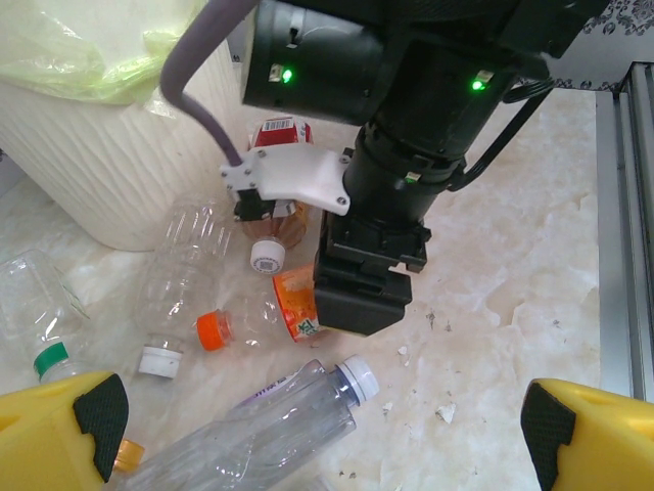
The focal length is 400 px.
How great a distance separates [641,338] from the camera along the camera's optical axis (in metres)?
0.313

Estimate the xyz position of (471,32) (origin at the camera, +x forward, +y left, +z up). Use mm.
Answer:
(159, -60, 86)

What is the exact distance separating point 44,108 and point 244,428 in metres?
0.264

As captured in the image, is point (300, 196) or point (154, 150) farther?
point (154, 150)

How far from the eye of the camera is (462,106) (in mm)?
181

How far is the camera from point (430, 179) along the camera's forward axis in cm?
21.5

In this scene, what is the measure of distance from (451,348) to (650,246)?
8.93 inches

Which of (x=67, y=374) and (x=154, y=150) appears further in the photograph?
(x=154, y=150)

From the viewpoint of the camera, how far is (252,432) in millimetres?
275

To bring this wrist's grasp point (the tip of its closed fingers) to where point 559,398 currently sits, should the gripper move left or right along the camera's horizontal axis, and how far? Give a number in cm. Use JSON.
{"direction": "right", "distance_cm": 4.8}

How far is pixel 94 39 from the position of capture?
0.260 metres

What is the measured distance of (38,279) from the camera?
0.360 m

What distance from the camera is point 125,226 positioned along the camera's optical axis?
1.313 feet

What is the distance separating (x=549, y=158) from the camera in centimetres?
44.8

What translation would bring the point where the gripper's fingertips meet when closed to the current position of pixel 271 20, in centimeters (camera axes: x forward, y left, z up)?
(5.8, 1.9, 12.1)

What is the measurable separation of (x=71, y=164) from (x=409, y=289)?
28.9cm

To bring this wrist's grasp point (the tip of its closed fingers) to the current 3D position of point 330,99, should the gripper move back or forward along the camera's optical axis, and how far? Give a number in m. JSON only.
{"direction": "forward", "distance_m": 0.080}

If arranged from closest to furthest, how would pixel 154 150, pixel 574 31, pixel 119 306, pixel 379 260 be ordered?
1. pixel 574 31
2. pixel 379 260
3. pixel 154 150
4. pixel 119 306

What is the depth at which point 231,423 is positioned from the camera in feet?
0.921

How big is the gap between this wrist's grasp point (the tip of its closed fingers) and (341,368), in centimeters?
19.7

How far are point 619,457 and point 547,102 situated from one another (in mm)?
553

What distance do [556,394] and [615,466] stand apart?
17mm

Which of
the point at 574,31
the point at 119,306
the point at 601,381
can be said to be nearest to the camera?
the point at 574,31

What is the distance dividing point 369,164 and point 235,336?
213 millimetres

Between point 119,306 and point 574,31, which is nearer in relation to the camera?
point 574,31

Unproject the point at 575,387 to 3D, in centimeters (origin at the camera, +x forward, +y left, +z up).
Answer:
(8.5, -5.4, -2.9)

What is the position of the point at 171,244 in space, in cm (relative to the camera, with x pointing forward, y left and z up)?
(37.7, 14.0, 0.4)
